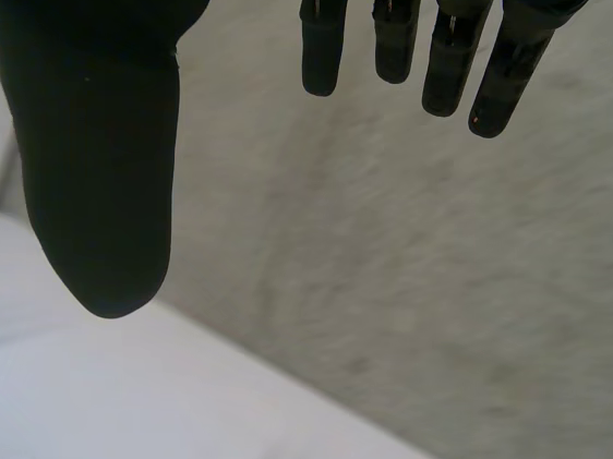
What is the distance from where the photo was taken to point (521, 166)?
1.946 ft

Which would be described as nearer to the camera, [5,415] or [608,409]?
[5,415]

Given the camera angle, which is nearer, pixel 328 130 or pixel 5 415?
pixel 5 415

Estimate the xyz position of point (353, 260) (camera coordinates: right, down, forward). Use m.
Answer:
(0.073, 0.047, 0.662)

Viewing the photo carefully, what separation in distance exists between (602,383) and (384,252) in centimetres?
33.8

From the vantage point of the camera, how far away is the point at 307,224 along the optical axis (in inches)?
26.87

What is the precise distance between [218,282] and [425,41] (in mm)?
499

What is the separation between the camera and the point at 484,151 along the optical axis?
60.7 cm

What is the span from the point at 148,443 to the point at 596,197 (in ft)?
2.054

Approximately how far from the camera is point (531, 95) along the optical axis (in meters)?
0.587

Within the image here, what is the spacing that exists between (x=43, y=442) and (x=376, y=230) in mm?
475

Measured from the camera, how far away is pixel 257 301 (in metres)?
0.708

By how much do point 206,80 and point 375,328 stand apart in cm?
49.5

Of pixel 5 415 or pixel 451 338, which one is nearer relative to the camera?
pixel 5 415

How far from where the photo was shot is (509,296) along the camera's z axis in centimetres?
60.0

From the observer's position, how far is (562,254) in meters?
0.580

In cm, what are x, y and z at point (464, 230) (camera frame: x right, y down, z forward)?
(22.7, 0.2, 61.6)

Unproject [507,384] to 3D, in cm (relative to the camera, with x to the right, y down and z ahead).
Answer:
(28.4, 21.9, 60.2)

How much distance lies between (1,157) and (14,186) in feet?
0.198

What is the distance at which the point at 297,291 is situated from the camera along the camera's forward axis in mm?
689

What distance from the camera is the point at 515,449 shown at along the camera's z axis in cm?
60.0
